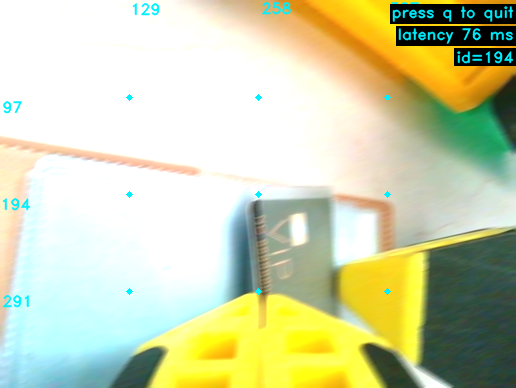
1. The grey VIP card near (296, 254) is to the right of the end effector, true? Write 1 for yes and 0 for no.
1
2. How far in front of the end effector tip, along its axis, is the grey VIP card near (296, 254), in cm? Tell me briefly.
2.3 cm.
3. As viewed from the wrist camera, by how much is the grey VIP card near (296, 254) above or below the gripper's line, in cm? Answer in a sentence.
That's 0.4 cm up, gripper frame.
